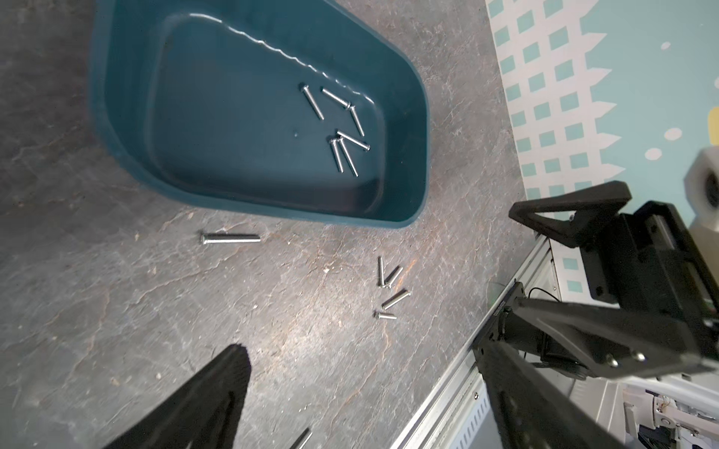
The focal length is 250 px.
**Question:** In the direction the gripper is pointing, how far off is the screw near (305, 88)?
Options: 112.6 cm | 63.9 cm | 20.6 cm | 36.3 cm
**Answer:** 20.6 cm

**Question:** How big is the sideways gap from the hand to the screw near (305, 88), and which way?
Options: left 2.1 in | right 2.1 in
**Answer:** left 2.1 in

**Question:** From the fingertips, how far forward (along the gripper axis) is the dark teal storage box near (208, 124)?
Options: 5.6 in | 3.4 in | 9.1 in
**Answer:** 5.6 in

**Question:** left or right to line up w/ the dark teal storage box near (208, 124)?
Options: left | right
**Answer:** left

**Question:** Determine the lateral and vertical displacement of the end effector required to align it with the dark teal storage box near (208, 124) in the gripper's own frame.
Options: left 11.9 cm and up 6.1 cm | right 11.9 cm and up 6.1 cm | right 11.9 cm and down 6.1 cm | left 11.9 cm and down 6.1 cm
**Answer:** left 11.9 cm and up 6.1 cm

